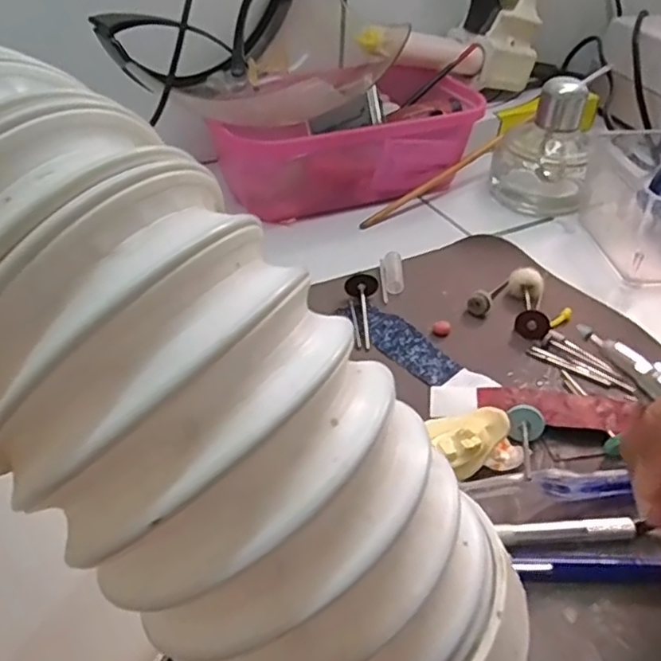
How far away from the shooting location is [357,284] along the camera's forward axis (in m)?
0.344

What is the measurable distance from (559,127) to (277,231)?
0.670ft

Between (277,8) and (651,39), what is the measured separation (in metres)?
0.312

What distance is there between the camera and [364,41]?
1.456 ft

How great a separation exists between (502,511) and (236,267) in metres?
0.197

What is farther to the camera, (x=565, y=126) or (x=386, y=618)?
(x=565, y=126)

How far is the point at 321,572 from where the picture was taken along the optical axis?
0.273 feet

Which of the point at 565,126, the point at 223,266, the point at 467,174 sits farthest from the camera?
the point at 467,174

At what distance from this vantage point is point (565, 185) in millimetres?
450

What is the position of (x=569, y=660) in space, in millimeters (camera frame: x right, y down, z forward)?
(79, 110, 203)

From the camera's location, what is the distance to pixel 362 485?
0.090 metres

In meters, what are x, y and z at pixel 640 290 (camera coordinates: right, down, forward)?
(0.189, -0.025, 0.372)

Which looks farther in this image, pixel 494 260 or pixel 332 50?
pixel 332 50

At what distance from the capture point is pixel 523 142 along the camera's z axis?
0.424 metres

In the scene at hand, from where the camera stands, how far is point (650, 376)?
18.1cm

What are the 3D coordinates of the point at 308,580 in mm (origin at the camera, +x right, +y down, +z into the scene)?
(-3, 34, 83)

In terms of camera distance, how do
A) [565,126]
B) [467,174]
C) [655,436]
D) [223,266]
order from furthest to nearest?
[467,174], [565,126], [655,436], [223,266]

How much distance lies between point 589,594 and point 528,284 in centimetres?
17.8

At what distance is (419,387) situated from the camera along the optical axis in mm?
298

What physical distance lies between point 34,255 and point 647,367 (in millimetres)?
173

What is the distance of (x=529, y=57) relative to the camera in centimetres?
51.2

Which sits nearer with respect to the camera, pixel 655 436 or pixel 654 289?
pixel 655 436
